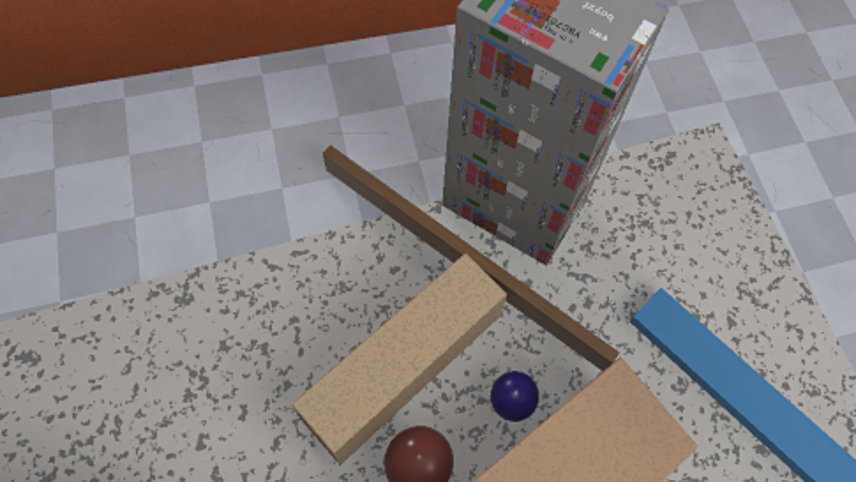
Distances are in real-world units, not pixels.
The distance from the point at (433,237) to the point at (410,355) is 0.09m.
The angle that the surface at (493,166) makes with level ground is 90 degrees.
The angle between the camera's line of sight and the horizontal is 67 degrees.
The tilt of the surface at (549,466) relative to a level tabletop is 0 degrees.
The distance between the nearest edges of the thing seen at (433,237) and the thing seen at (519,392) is 0.04m.
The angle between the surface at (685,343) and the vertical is 90 degrees.
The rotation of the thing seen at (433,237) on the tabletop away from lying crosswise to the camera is 38 degrees.
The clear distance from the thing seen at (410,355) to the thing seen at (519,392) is 0.03m.
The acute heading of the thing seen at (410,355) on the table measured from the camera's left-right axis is 43 degrees.
